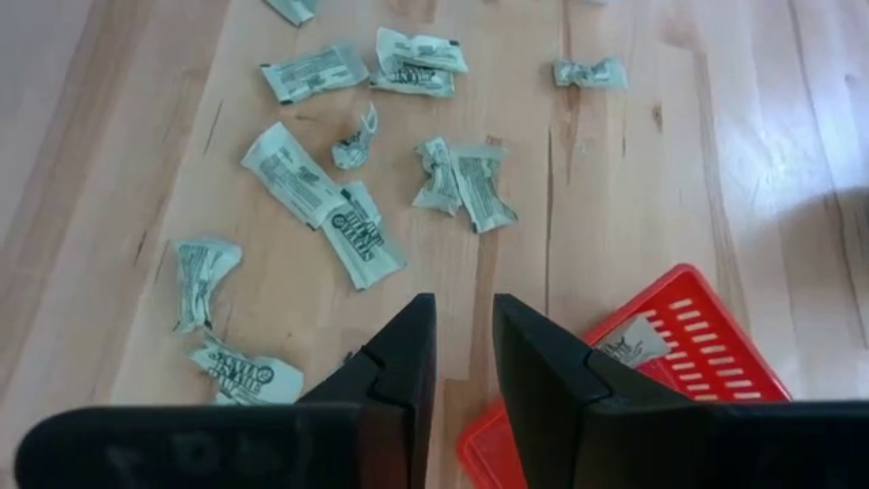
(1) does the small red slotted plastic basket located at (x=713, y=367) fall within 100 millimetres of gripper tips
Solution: No.
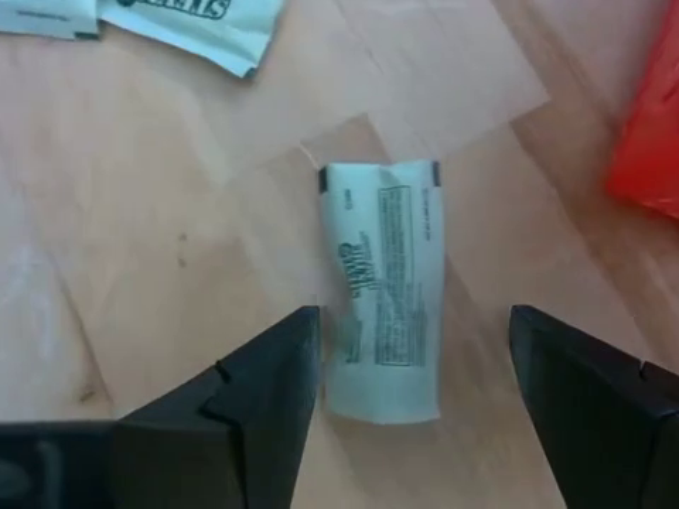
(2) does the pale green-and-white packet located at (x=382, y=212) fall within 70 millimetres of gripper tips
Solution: Yes.
